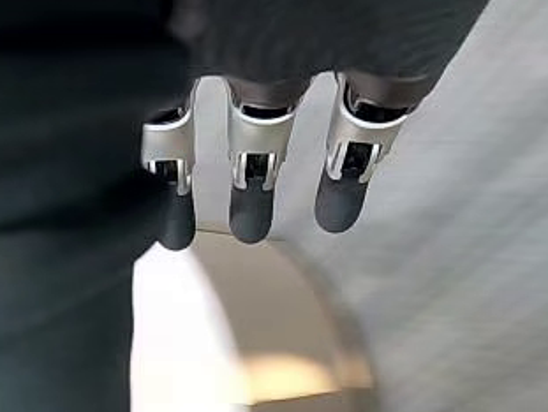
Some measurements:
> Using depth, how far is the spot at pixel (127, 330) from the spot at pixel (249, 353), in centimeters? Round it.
It's about 54cm.
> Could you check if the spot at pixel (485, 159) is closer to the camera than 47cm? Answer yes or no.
No
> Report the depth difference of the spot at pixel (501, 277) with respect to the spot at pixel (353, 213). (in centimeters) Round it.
Roughly 45cm farther from the camera.
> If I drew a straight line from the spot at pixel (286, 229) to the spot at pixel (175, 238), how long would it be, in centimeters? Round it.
They're about 71cm apart.
